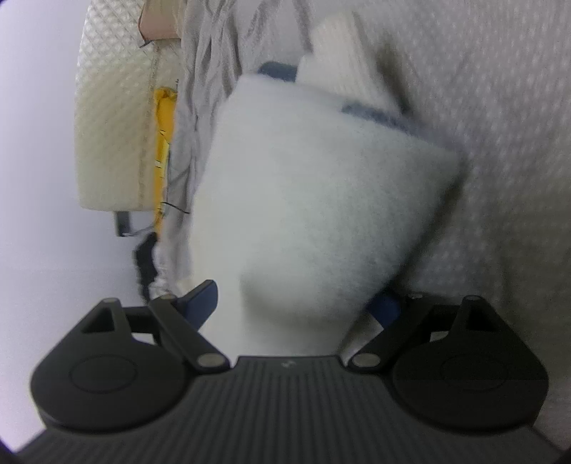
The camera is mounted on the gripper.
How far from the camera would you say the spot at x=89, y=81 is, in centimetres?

75 centimetres

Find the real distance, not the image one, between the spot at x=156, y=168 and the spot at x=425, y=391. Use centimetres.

119 centimetres

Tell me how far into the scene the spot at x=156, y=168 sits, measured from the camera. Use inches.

40 inches

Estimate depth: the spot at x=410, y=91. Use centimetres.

10 centimetres

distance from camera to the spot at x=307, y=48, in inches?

7 inches

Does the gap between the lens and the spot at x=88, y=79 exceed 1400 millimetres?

Nope

